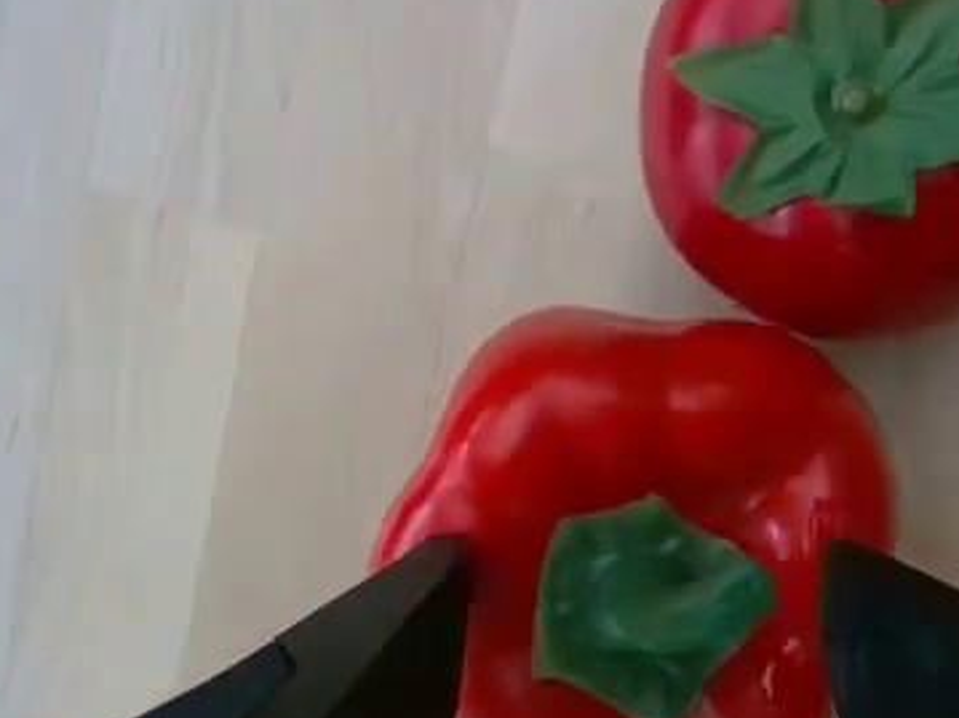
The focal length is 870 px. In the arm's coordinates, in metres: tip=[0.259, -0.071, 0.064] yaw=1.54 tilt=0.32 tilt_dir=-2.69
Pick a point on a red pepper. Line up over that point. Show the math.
Red pepper: pixel (642, 561)
Going straight down, the gripper lands at: (619, 581)
Gap right in the image ≈ 0.003 m
Gap up in the image ≈ 0.005 m
Image right, in the arm's axes = (cos(yaw), sin(yaw)) = (cos(1.54), sin(1.54)) = (0.031, 1.000)
Image up, in the arm's axes = (-sin(yaw), cos(yaw)) = (-1.000, 0.031)
Move = gap right · image right + gap up · image up = 0.003 · (0.031, 1.000) + 0.005 · (-1.000, 0.031) = (-0.005, 0.003) m
Goal = tip + move = (0.259, -0.071) + (-0.005, 0.003) = (0.254, -0.068) m
Length of the move = √((-0.005)² + 0.003²) = 0.006 m
Already lined up (within 0.02 m)? 0.006 < 0.02, so yes
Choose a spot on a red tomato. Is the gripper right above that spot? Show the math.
Red tomato: pixel (882, 116)
Going straight down, the gripper lands at: (619, 581)
Gap right in the image ≈ 0.031 m
Gap up in the image ≈ 0.058 m
Image right, in the arm's axes = (cos(yaw), sin(yaw)) = (cos(1.54), sin(1.54)) = (0.031, 1.000)
Image up, in the arm's axes = (-sin(yaw), cos(yaw)) = (-1.000, 0.031)
Move = gap right · image right + gap up · image up = 0.031 · (0.031, 1.000) + 0.058 · (-1.000, 0.031) = (-0.057, 0.033) m
Goal = tip + move = (0.259, -0.071) + (-0.057, 0.033) = (0.202, -0.038) m
Length of the move = √((-0.057)² + 0.033²) = 0.066 m
Lined up (within 0.02 m)? 0.066 ≥ 0.02, so no
